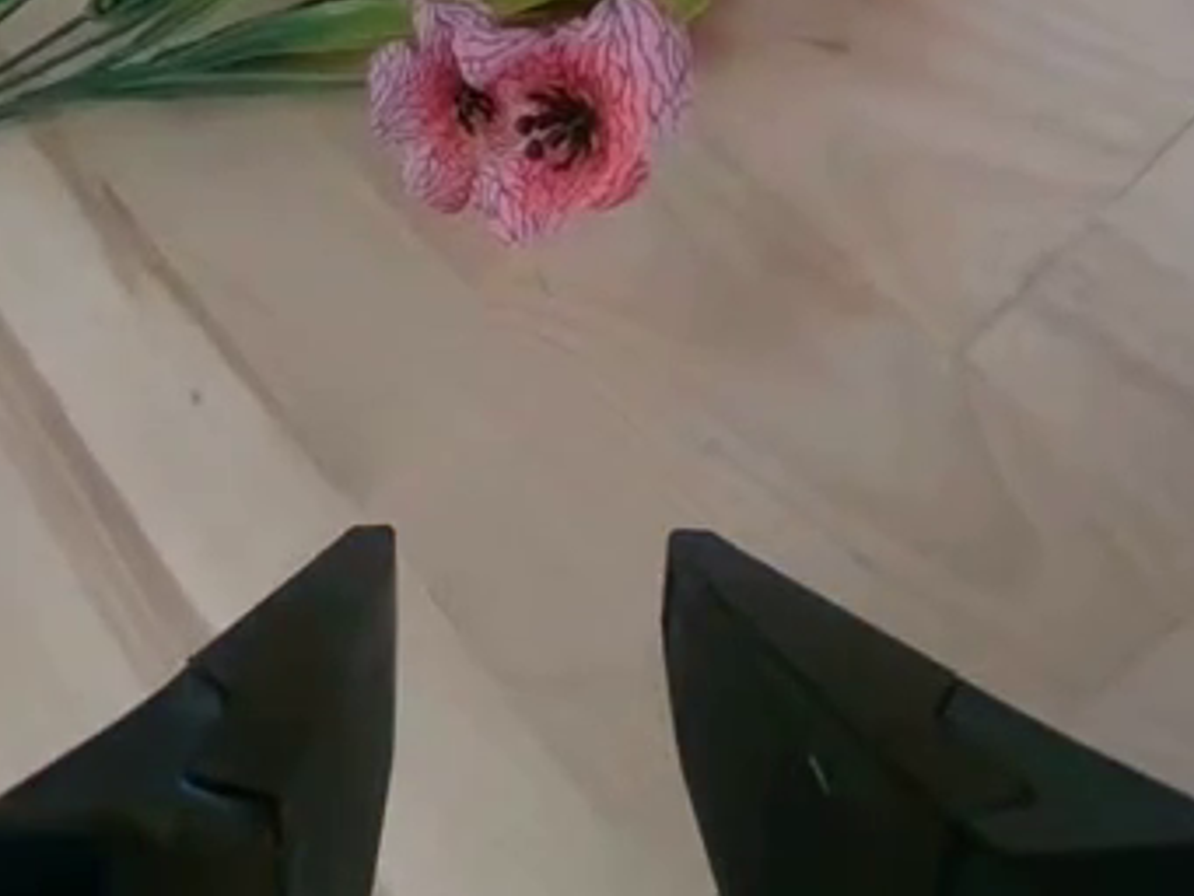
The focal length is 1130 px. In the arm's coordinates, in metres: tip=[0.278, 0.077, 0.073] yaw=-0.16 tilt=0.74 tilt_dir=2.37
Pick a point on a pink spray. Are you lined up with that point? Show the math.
Pink spray: at (530, 89)
Spot straight below the gripper: (816, 509)
Offset right in the image ≈ -0.017 m
Offset up in the image ≈ 0.054 m
Image right, in the arm's axes = (cos(yaw), sin(yaw)) = (cos(-0.16), sin(-0.16)) = (0.987, -0.159)
Image up, in the arm's axes = (-sin(yaw), cos(yaw)) = (0.159, 0.987)
Move = offset right × image right + offset up × image up = -0.017 × (0.987, -0.159) + 0.054 × (0.159, 0.987) = (-0.008, 0.056) m
Target = tip + move = (0.278, 0.077) + (-0.008, 0.056) = (0.270, 0.133) m
Distance to move = √((-0.008)² + 0.056²) = 0.057 m
Lined up (within 0.02 m)? 0.057 ≥ 0.02, so no
